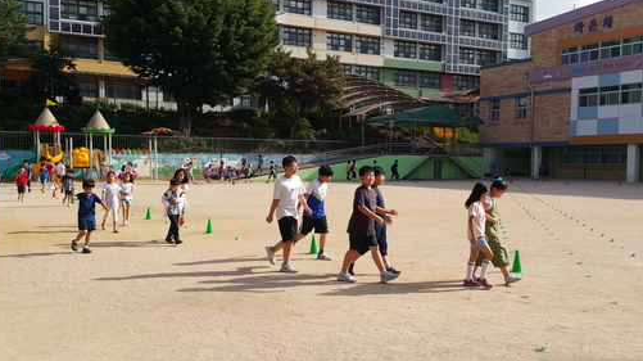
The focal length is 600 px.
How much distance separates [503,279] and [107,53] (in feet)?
164

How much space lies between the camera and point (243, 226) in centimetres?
1515

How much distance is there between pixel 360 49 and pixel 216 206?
150 feet

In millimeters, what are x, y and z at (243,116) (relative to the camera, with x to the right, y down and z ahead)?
(-6718, -5500, 51055)

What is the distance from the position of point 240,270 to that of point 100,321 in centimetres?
315

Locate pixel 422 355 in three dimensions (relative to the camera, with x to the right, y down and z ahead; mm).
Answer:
(917, 1580, 5397)

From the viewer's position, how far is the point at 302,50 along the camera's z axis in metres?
60.3

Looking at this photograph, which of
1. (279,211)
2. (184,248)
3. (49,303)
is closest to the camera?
(49,303)

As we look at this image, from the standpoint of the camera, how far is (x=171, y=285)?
827cm

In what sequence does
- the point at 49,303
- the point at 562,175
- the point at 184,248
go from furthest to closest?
the point at 562,175, the point at 184,248, the point at 49,303

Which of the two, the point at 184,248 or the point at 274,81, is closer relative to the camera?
the point at 184,248

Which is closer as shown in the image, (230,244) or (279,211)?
(279,211)

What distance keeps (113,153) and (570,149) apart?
3331cm

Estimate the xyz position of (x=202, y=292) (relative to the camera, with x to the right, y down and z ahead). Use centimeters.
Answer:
(-159, 148, 790)

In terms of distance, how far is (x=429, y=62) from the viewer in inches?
2655

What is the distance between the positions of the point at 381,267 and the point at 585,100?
38.2 meters

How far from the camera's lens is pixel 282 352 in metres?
5.48

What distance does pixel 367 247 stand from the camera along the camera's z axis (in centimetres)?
830

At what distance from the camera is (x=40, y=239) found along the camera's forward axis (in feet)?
41.7

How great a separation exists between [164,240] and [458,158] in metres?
39.2

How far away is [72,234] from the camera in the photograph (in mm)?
13642

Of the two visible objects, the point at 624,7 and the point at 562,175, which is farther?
the point at 562,175

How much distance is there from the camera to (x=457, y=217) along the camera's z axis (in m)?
17.8
